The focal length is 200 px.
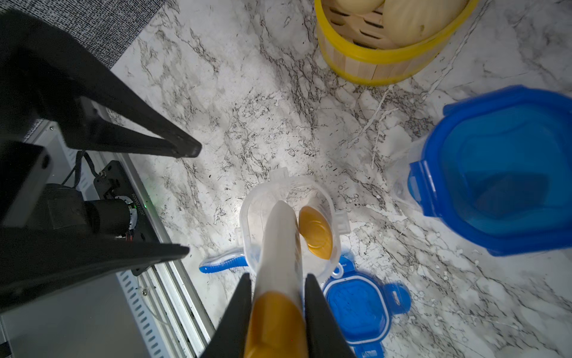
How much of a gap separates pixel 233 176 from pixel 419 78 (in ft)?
0.930

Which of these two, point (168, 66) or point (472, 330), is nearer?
point (472, 330)

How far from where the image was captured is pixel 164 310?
34.2cm

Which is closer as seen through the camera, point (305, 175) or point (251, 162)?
point (305, 175)

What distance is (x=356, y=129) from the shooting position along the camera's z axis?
27.1 cm

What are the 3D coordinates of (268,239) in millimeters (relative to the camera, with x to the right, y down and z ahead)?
(-6, 34, 111)

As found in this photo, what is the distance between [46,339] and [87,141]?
0.585 meters

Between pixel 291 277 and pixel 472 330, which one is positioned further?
pixel 472 330

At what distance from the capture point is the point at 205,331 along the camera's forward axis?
1.044 ft

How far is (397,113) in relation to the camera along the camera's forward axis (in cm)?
25.9

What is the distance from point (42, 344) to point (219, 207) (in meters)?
0.497

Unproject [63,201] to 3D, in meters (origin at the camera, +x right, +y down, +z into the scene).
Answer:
(-0.283, 0.034, 0.262)

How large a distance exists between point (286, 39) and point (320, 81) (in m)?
0.085

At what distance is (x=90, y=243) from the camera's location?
0.076m

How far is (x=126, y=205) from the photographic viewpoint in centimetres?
35.2

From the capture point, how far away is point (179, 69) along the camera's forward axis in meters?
0.356

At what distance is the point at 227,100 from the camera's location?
32.7cm

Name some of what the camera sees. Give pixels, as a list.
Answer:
- white bottle [279,248]
- open clear tub [248,211]
